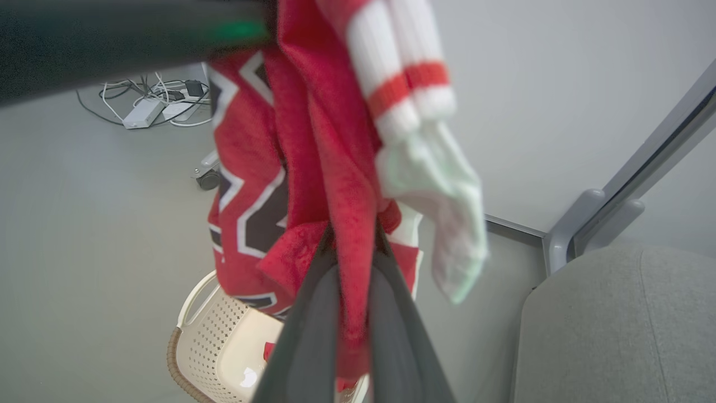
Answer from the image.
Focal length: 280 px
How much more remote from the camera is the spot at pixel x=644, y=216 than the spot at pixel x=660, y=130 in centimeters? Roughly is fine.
11 cm

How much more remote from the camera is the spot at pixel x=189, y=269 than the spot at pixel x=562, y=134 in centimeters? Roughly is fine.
13 cm

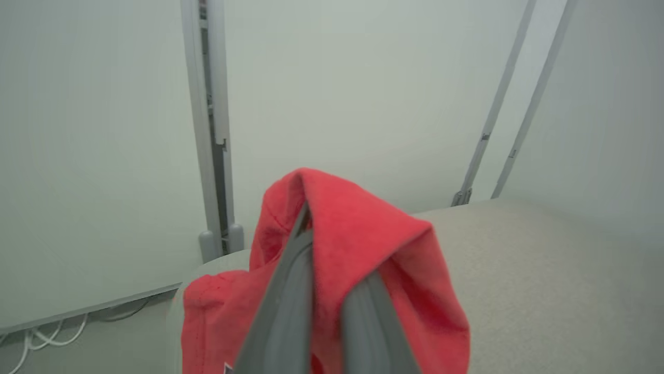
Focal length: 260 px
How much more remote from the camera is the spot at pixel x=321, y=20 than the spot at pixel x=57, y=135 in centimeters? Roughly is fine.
13 cm

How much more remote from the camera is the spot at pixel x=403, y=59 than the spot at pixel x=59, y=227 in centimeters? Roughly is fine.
21 cm

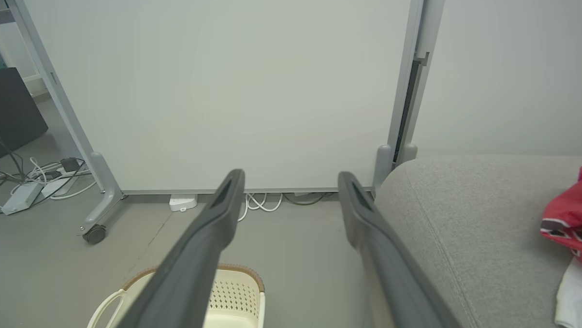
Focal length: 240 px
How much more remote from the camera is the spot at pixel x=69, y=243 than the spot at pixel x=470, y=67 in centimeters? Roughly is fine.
17 cm

